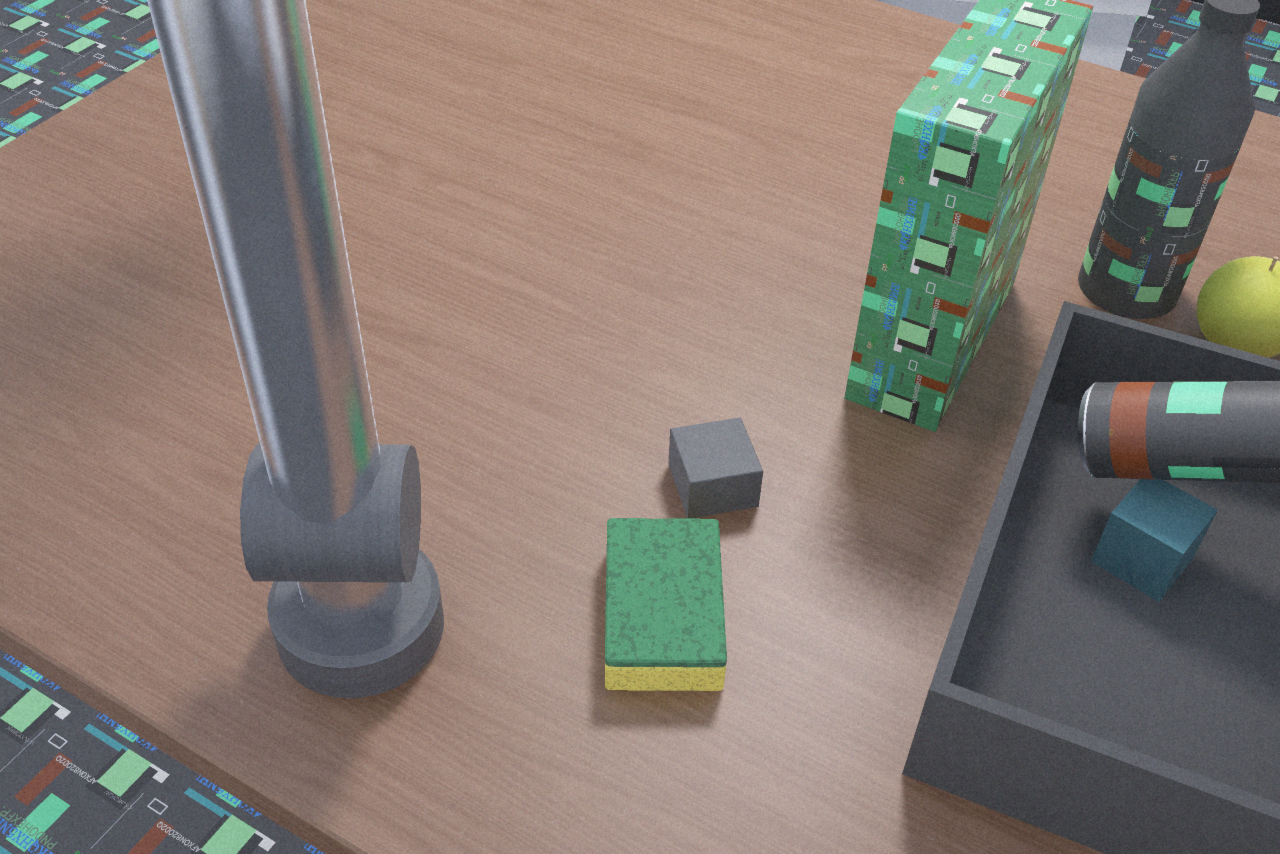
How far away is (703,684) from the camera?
674mm

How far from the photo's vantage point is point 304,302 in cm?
51.5

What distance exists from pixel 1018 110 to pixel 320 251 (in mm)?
380

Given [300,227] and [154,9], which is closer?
[154,9]

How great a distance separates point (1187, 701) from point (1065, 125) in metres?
0.543

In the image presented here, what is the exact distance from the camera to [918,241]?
72.9 centimetres

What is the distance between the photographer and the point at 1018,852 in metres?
0.622

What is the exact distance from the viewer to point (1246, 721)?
26.41 inches

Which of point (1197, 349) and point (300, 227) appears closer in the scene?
point (300, 227)

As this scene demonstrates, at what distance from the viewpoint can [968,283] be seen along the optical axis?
73.1 cm

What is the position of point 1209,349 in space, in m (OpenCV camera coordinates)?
(0.328, -0.045, 0.761)

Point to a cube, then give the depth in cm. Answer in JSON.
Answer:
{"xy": [1153, 536], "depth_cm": 70.1}

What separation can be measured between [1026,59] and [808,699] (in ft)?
1.202

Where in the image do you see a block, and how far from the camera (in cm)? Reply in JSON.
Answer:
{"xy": [715, 467], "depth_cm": 74.7}

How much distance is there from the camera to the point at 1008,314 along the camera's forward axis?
2.934 ft

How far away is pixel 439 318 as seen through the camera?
0.880m

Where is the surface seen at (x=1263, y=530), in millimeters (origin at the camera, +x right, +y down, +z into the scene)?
(359, 60, 760)

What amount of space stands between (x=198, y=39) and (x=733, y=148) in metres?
0.637

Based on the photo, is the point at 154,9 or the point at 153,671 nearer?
the point at 154,9
